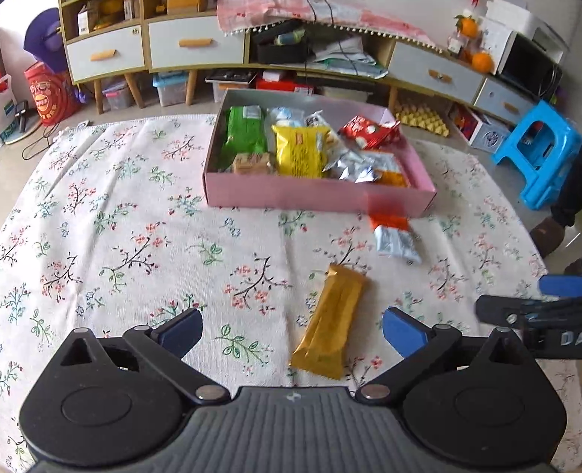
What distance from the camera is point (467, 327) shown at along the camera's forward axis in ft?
0.728

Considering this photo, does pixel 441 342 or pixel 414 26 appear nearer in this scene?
pixel 441 342

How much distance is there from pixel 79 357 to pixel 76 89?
135.9 centimetres

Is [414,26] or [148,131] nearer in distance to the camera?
[148,131]

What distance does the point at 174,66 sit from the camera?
81.0cm

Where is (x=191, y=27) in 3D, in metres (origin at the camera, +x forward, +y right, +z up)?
(0.700, -0.334, 0.702)

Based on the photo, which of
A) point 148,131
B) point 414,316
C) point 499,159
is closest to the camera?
point 414,316

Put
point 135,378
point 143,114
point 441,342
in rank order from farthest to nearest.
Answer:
1. point 143,114
2. point 441,342
3. point 135,378

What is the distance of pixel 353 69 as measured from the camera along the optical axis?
84.4 centimetres

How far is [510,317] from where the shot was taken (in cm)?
10.8

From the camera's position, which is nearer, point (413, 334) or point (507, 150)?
point (413, 334)

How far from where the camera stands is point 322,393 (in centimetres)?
5.9

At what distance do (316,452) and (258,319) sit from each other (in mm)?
169

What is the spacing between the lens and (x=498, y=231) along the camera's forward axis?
31.3cm

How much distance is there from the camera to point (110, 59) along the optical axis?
721mm

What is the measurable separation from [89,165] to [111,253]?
160mm

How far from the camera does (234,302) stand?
211mm

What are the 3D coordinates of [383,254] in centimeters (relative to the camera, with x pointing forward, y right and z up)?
(26.2, 9.0, -1.7)

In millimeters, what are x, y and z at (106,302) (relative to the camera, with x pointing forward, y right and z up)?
(193, -155, -54)

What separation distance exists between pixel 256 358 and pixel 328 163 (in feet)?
0.626

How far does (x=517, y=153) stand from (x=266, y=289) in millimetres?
1322

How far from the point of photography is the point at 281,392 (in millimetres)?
60

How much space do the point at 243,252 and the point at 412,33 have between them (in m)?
1.042
